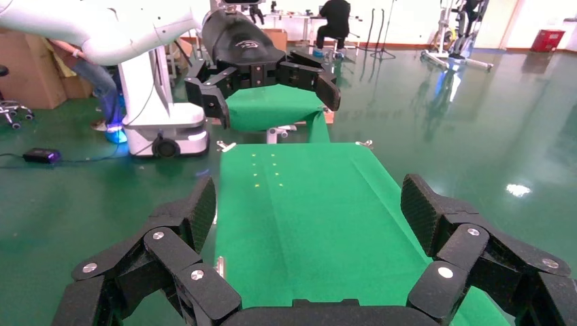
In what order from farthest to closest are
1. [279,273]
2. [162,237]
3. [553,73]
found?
1. [553,73]
2. [279,273]
3. [162,237]

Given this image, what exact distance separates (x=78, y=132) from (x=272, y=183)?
6.452ft

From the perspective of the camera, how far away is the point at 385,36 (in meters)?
4.572

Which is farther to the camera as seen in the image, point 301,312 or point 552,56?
point 552,56

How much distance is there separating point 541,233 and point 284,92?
1514mm

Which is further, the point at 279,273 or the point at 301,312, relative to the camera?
the point at 279,273

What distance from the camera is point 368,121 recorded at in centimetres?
257.8

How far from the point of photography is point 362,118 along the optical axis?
8.573 ft

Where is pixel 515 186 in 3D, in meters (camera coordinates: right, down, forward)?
(1.391, 0.124, 1.817)

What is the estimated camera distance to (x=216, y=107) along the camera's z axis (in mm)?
257

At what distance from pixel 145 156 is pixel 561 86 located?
4.409 m

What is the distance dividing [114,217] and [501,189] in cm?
217.0

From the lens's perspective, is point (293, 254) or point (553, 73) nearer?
point (293, 254)

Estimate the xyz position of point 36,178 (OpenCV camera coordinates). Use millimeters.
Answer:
(-1450, 72, 1676)

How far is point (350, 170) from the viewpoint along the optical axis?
3.155 feet

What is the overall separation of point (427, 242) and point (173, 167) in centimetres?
184.6

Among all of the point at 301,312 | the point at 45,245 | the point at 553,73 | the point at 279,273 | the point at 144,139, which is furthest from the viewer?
the point at 553,73

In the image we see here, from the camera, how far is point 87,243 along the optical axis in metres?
1.299

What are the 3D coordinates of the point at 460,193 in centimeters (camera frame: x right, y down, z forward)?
(101.7, 16.1, 176.0)

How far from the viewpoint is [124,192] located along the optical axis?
1.593m

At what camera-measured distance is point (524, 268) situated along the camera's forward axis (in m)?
0.089

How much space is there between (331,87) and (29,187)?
199.5cm

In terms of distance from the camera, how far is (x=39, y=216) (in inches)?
56.19
